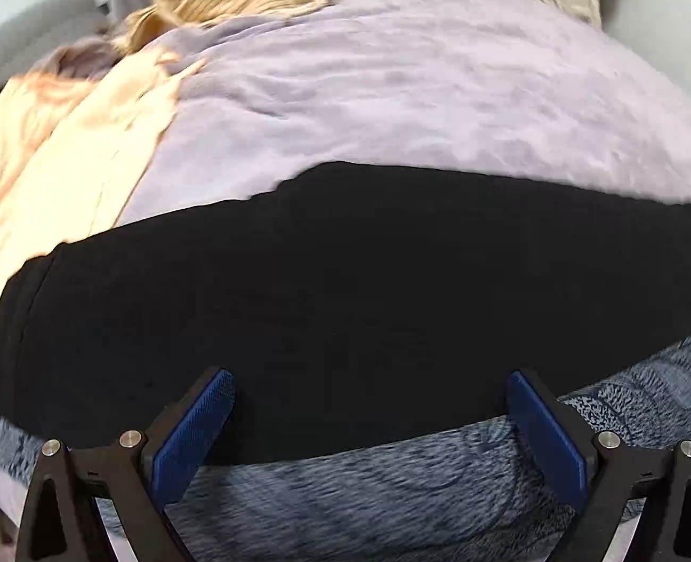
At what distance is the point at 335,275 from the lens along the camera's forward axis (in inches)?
6.42

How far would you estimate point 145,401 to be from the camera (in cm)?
13.3

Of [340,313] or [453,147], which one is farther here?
[453,147]

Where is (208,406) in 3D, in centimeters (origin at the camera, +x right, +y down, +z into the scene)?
(-4.5, 4.0, 9.4)

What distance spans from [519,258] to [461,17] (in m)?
0.580

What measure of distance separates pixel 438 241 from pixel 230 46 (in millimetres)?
527

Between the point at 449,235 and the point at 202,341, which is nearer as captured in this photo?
the point at 202,341

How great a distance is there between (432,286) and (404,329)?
0.026 metres

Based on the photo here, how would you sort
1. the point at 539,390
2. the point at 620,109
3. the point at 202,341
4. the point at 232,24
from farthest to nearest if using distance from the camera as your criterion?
the point at 232,24, the point at 620,109, the point at 202,341, the point at 539,390

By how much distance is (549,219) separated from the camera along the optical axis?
17.1 centimetres

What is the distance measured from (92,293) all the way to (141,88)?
42.3cm

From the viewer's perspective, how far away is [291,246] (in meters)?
0.176

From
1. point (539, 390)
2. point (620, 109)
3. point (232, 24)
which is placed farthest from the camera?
point (232, 24)

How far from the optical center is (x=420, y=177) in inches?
7.79

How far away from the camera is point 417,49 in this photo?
1.180 ft

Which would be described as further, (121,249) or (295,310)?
(121,249)

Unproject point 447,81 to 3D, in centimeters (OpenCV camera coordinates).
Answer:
(11.0, -22.2, 30.7)

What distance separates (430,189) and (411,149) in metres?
0.068

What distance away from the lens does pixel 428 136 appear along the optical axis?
0.811 ft

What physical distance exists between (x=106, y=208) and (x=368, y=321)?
0.918 ft

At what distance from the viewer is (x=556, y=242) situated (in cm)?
16.0

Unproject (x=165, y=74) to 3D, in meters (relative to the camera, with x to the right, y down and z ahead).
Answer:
(-0.308, -0.339, 0.409)

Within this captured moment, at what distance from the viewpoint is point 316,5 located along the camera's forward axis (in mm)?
601
